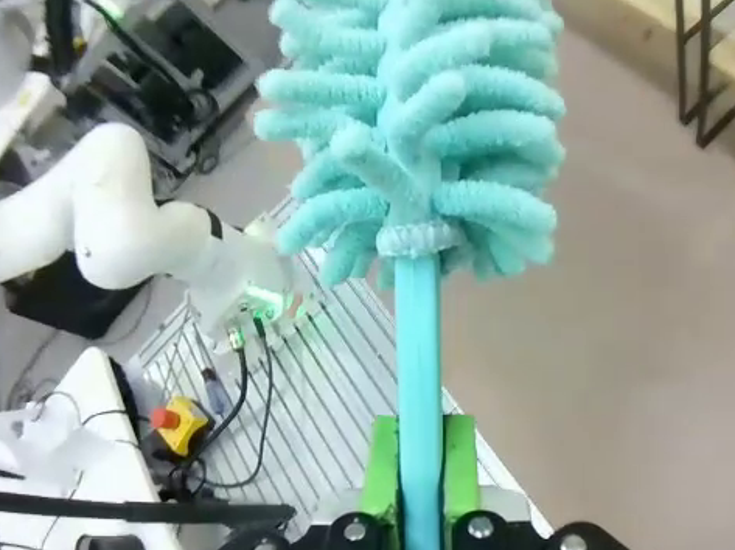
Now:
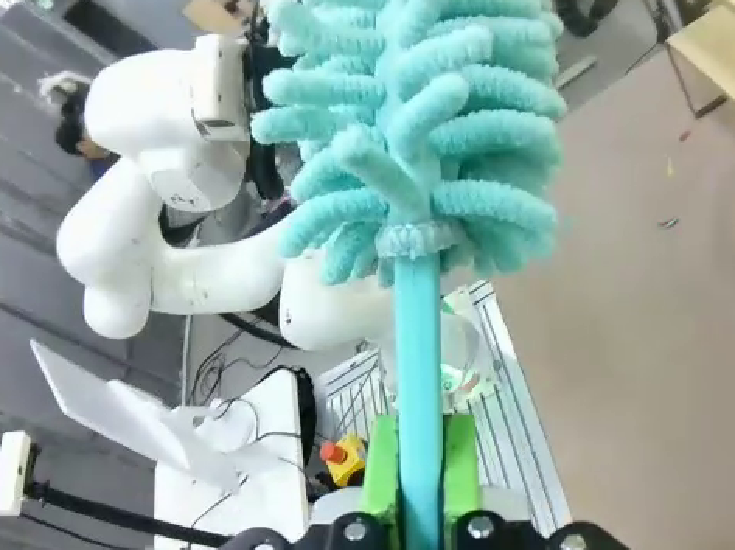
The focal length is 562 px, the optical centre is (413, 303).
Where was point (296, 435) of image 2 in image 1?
[121, 411]
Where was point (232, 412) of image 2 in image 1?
[49, 409]
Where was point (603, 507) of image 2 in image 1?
[478, 373]
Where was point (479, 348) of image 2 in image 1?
[295, 268]
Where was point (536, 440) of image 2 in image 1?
[379, 342]
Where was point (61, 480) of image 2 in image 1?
out of view
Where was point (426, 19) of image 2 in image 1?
moved
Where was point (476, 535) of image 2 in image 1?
on the gripper
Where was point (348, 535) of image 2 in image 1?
on the gripper
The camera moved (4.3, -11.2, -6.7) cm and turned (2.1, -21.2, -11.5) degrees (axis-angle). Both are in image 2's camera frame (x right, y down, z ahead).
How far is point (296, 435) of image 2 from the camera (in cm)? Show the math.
In image 1: (121, 411)
Lens distortion: too large to triangulate
Estimated depth ≈ 109.3 cm
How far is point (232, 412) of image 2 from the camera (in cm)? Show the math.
In image 1: (49, 409)
Lens distortion: too large to triangulate
Estimated depth ≈ 123.4 cm
